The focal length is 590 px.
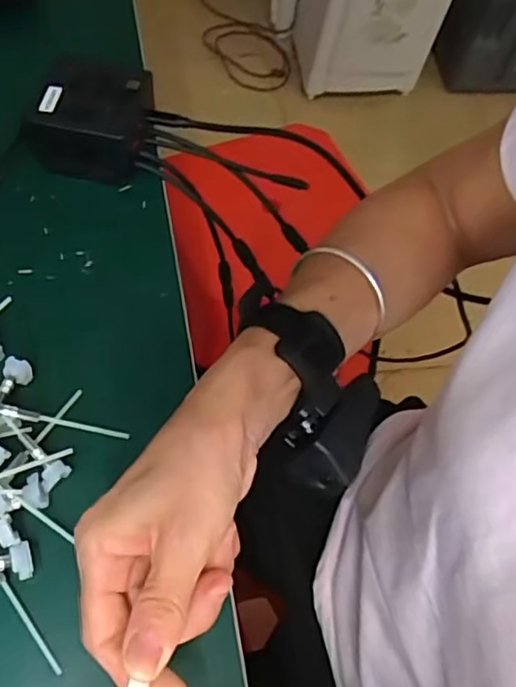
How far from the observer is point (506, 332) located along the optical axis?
0.288 meters

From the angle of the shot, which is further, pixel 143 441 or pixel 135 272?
pixel 135 272

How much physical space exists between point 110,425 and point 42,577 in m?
0.092

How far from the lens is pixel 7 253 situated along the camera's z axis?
39.4cm

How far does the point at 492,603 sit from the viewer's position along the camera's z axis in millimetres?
267

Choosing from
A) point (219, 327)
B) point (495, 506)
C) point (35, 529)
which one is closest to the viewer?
point (495, 506)

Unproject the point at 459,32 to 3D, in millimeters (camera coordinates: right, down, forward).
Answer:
(514, -832, 1730)

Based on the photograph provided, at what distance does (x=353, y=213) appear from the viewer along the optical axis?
36.4 centimetres

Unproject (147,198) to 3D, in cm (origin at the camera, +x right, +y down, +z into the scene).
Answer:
(-8.5, -10.9, 43.9)

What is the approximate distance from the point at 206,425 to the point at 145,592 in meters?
0.073

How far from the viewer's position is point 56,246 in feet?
1.327

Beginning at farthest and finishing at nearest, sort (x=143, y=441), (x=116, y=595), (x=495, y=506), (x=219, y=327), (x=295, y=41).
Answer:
(x=295, y=41), (x=219, y=327), (x=143, y=441), (x=495, y=506), (x=116, y=595)

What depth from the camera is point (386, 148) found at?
1.884m

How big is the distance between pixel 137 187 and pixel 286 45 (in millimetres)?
1715

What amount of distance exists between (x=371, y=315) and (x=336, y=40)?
1510mm

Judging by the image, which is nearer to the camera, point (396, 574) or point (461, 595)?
point (461, 595)

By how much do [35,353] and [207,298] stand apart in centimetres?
39.0

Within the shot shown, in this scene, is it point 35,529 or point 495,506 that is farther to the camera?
point 35,529

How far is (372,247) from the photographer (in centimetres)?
35.2

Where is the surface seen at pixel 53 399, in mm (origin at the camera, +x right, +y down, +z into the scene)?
(-127, 35, 348)

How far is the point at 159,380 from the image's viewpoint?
369 millimetres

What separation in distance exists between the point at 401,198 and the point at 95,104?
0.731ft

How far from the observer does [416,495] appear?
331 mm
